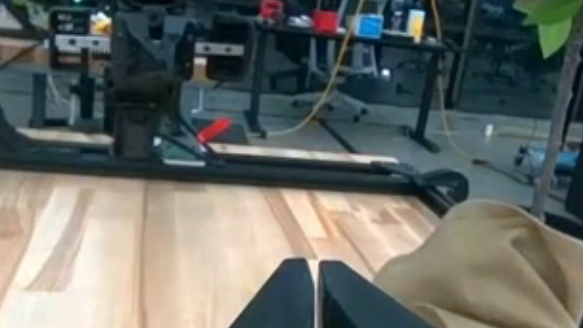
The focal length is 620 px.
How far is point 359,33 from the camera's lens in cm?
430.1

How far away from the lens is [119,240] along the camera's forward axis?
0.571 metres

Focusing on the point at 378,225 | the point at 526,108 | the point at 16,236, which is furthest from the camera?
the point at 526,108

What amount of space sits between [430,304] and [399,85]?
4618mm

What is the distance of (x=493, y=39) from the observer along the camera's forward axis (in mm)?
4845

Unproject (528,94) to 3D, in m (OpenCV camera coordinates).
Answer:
(1.870, -0.544, 5.013)

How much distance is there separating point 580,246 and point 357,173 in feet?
1.519

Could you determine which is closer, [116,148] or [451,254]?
[451,254]

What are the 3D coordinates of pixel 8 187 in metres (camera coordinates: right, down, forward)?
(-0.302, 0.025, 0.654)

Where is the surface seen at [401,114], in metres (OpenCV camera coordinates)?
(0.862, -0.390, 4.956)

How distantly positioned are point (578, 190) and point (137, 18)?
130.86 inches

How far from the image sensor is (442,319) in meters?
0.400

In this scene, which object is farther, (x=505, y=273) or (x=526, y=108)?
(x=526, y=108)

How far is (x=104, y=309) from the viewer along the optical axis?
0.456 metres

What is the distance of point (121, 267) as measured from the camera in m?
0.522

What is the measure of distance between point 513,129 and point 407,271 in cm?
472.7

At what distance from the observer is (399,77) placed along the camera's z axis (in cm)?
491.3

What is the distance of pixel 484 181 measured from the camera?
3.723 meters

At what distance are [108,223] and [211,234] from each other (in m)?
0.102

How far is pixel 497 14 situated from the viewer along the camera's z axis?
4.797 meters

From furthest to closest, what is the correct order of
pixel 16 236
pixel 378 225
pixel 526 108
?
pixel 526 108, pixel 378 225, pixel 16 236

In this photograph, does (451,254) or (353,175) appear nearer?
(451,254)

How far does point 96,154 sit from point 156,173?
0.081m
